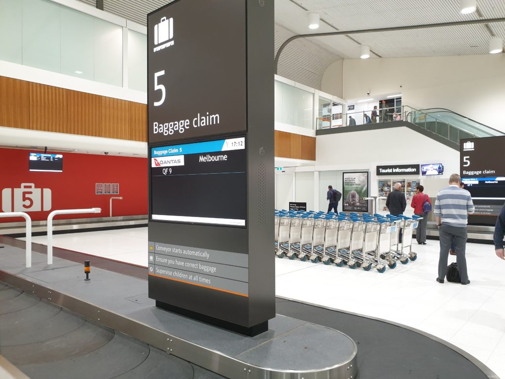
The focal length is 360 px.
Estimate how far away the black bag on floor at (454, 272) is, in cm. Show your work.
Opposite edges: (452, 262), (456, 283)
Actual size: about 34.6 cm
Size in the image = sqrt((456 - 452)^2 + (283 - 262)^2) = 21 px
Depth = focal length * actual size / size in the image = 360 * 34.6 / 21 = 593.1 cm
